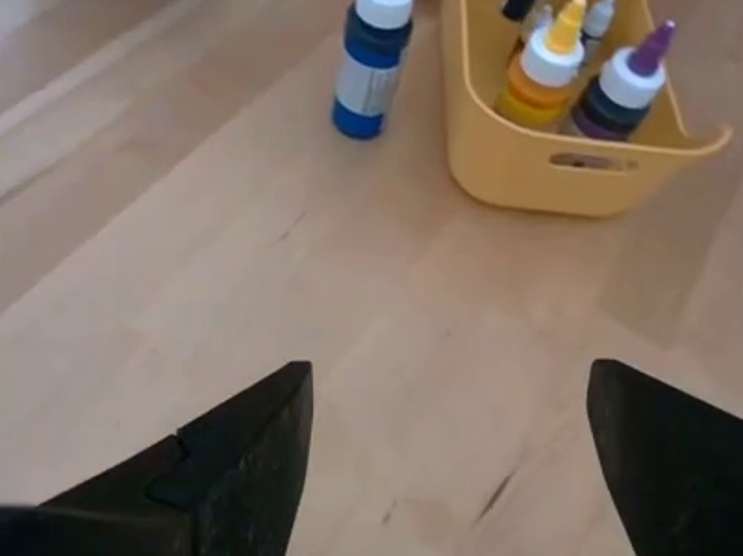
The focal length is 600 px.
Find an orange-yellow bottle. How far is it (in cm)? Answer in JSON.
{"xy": [543, 69], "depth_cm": 28.9}
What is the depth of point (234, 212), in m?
0.33
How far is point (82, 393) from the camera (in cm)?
27.1
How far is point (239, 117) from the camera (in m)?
0.36
